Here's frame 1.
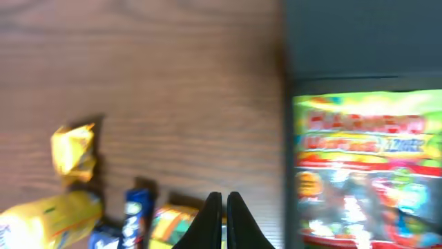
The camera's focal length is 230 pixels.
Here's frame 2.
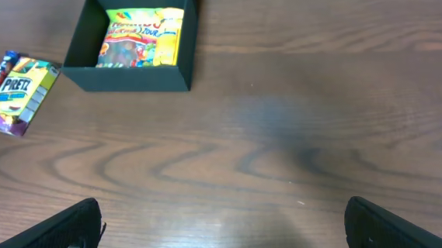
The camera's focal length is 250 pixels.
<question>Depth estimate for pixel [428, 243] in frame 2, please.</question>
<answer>It's about 0.060 meters away.</answer>
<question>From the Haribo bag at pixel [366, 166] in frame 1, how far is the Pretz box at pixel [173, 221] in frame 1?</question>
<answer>That's roughly 0.204 meters.</answer>
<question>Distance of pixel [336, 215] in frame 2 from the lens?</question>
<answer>0.352 meters from the camera.</answer>
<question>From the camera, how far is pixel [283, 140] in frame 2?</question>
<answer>Roughly 0.401 meters from the viewpoint.</answer>
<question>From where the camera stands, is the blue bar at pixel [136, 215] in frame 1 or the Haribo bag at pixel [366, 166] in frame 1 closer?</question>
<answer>The Haribo bag, it seems.</answer>
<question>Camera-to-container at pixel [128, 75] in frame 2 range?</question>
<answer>Roughly 0.406 meters.</answer>
